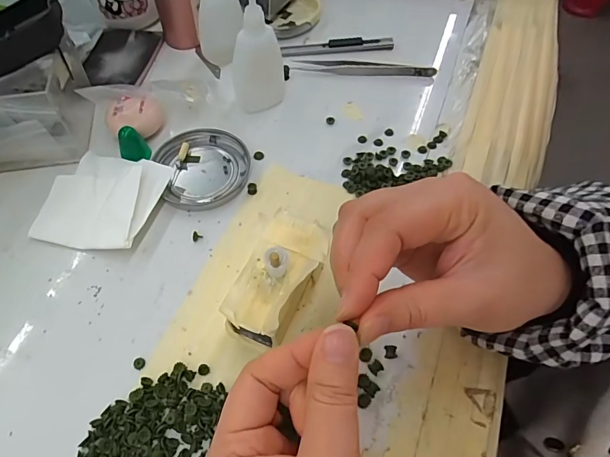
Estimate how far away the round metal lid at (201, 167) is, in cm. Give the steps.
Edge pixels: (152, 160), (250, 160)
Physical size across the view: about 7.9 cm
Apparent size = 250 - 152 = 98 px
Focal length: about 410 px
Depth = focal length * physical size / apparent size = 410 * 7.9 / 98 = 33.1 cm
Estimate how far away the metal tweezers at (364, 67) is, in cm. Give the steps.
Edge pixels: (291, 64), (437, 72)
Physical size across the view: about 13.5 cm
Apparent size = sqrt((437 - 291)^2 + (72 - 64)^2) = 146 px
Depth = focal length * physical size / apparent size = 410 * 13.5 / 146 = 37.9 cm
